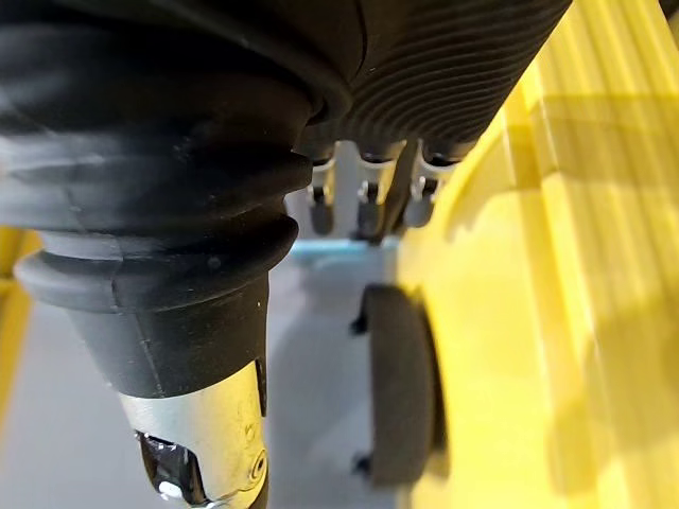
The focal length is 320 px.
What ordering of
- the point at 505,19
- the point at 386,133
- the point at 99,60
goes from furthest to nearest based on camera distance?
the point at 386,133
the point at 505,19
the point at 99,60

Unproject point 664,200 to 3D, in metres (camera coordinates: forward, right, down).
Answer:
(0.146, 0.154, -0.031)

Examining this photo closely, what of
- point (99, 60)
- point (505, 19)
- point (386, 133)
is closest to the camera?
point (99, 60)

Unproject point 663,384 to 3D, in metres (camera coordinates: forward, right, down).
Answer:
(0.126, 0.134, 0.047)

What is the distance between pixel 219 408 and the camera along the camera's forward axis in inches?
2.96

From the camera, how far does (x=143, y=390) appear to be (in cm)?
6.8

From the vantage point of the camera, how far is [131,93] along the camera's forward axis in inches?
1.47

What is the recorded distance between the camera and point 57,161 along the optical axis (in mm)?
43

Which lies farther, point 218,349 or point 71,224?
point 218,349

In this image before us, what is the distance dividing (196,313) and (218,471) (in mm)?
51

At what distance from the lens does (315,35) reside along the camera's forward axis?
0.047 meters

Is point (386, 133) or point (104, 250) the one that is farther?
point (386, 133)

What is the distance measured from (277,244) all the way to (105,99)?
35 mm

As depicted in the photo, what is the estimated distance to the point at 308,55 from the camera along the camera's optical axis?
4.8 cm

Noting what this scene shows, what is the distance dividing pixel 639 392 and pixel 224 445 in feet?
0.507

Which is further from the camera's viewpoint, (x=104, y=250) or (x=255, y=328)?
(x=255, y=328)

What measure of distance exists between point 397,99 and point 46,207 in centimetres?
7.6

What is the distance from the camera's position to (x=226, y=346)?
0.068 m

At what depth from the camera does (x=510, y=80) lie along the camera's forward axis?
81 mm

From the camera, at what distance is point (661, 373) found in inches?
5.01

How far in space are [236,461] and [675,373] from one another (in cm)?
17.1

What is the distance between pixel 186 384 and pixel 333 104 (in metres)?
0.066

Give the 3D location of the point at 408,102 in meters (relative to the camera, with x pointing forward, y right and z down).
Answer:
(0.082, 0.020, -0.042)
